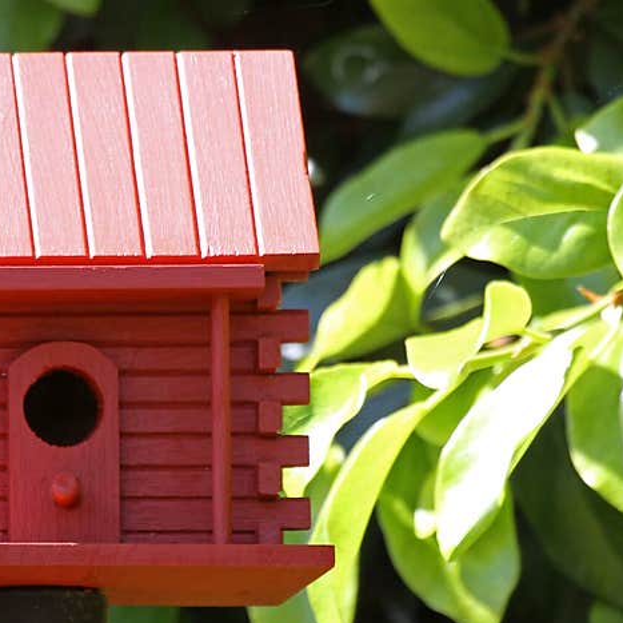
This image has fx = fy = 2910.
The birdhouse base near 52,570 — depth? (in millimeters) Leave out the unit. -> 1125
